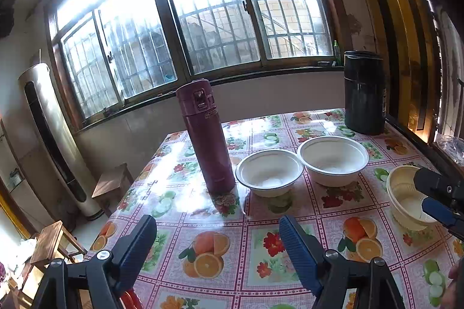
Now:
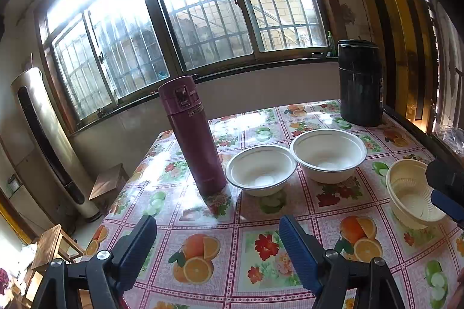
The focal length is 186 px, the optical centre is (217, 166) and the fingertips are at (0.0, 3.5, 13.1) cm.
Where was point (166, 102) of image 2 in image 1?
[183, 103]
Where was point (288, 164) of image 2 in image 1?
[295, 168]
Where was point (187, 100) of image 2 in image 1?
[203, 103]
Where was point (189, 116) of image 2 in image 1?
[204, 118]
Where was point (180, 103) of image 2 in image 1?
[197, 105]
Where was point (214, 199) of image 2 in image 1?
[223, 199]
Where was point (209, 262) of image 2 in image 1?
[219, 258]
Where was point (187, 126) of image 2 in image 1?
[201, 127]
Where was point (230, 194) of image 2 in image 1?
[238, 194]
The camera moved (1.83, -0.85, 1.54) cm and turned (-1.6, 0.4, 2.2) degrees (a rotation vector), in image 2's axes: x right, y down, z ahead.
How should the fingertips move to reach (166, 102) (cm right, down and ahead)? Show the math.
Match in image 1: (183, 103)
Lens distortion: too large to triangulate
Estimated depth ≈ 26.9 cm
Right of the camera ≈ -7.9 cm
Down from the camera ≈ -10.0 cm
Offset = (right, down, depth) - fingertips = (-7.9, -10.0, 26.9) - (0.0, 3.5, 13.1) = (-7.9, -13.5, 13.8) cm
If I closed now, would that point be between the fingertips? no
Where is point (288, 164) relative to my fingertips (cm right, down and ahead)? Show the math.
Match in image 1: (295, 168)
Lens distortion: small
Without the rotation = (295, 168) rotated by (1.6, -0.4, -2.2) degrees = (293, 160)
Shift in x = 293 - 288 = 5 px, too small to triangulate
Estimated depth ≈ 32.7 cm
Right of the camera ≈ 13.2 cm
Down from the camera ≈ -0.3 cm
Offset = (right, down, depth) - fingertips = (13.2, -0.3, 32.7) - (0.0, 3.5, 13.1) = (13.2, -3.8, 19.6) cm
If I closed now, would that point be between the fingertips? no
